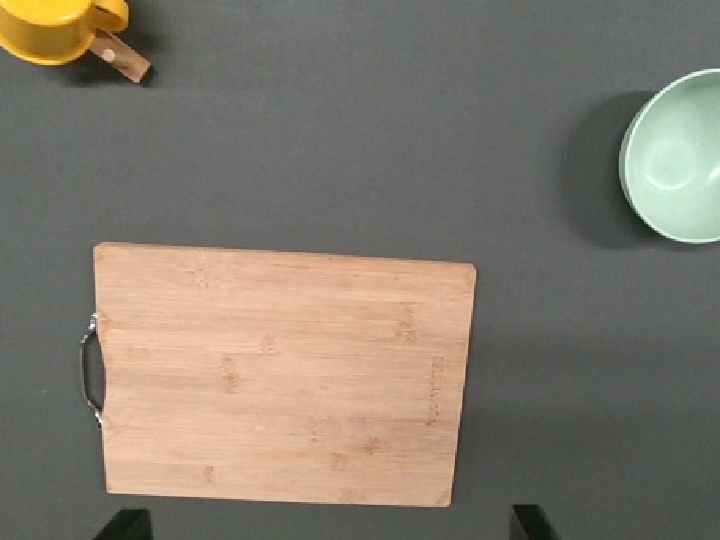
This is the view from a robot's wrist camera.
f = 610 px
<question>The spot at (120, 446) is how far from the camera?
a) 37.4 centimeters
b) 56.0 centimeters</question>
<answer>b</answer>
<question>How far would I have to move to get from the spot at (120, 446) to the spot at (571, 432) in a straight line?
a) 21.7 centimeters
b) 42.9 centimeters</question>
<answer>b</answer>
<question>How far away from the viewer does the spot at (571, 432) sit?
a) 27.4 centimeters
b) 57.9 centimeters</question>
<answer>b</answer>
